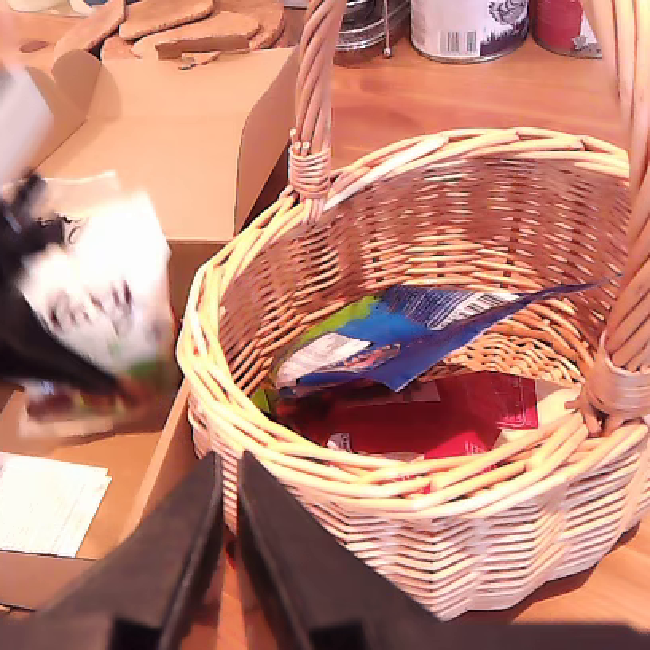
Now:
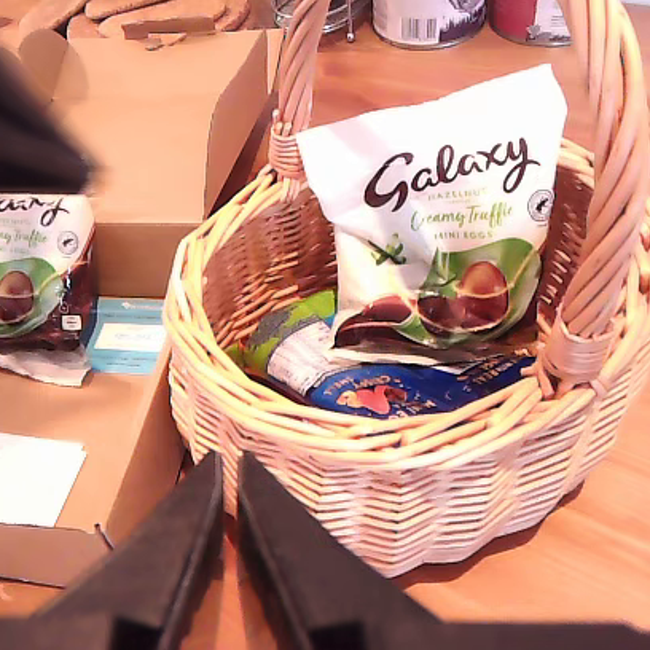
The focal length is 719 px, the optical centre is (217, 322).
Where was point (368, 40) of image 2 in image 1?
[406, 55]
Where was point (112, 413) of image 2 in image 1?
[138, 437]
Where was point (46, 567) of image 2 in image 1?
hidden
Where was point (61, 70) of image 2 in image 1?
[94, 91]
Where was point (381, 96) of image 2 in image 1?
[418, 110]
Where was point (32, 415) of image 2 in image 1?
[56, 438]
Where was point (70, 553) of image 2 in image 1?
hidden
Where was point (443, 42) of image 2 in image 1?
[484, 55]
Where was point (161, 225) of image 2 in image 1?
[188, 245]
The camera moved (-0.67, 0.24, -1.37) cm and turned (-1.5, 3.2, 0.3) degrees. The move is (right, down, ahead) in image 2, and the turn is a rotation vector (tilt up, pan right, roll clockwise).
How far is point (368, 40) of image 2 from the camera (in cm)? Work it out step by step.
In image 1: (406, 55)
Lens distortion: small
Without the rotation = (406, 55) rotated by (1.5, -3.2, -0.3) degrees = (364, 36)
Shift in x = 364 - 368 = -4 px, too small to triangulate
Depth by eye ≈ 66.5 cm
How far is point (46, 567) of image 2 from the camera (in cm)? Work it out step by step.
In image 1: hidden, so can't triangulate
Depth by eye ≈ 33.4 cm
